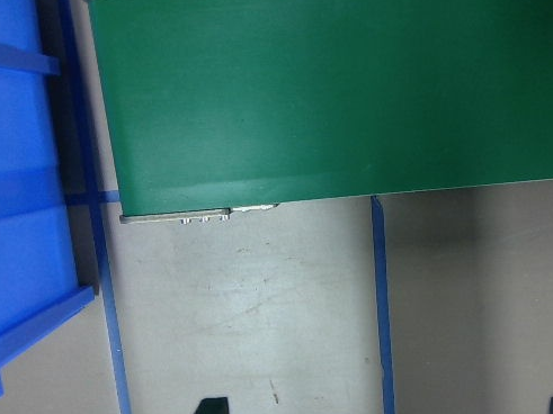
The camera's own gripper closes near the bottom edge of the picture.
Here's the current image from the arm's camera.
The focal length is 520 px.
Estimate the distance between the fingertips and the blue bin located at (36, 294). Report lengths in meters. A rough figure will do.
about 0.34 meters
